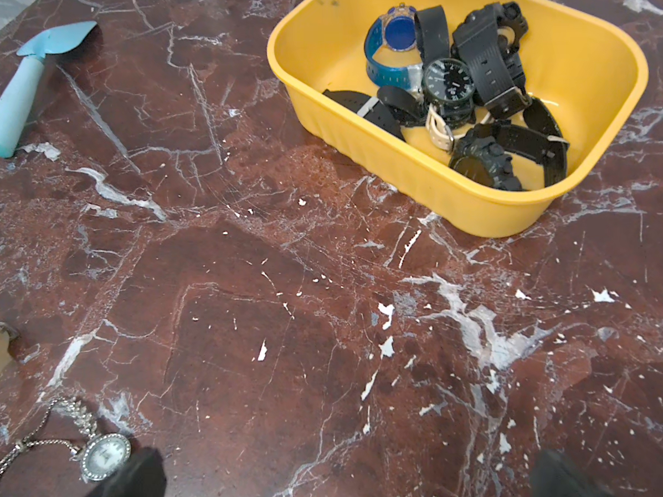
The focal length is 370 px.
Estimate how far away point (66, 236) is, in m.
0.314
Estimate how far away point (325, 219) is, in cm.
29.1
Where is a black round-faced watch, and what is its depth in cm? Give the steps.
Position in the image: (447, 75)
Edge pixels: (449, 58), (449, 126)
Size in the image = 126 - 58 = 68 px
Physical size ≈ 5.0 cm
Distance from the camera = focal length × physical size / size in the image = 370 × 5.0 / 68 = 27.2 cm
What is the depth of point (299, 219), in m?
0.294
